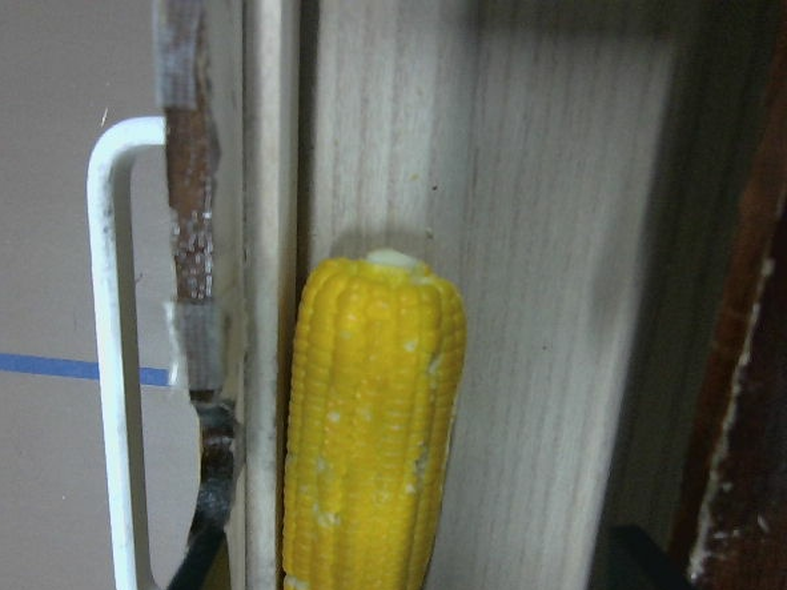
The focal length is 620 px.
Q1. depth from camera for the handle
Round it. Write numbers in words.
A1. Seven inches

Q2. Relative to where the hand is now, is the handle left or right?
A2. Left

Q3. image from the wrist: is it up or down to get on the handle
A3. Up

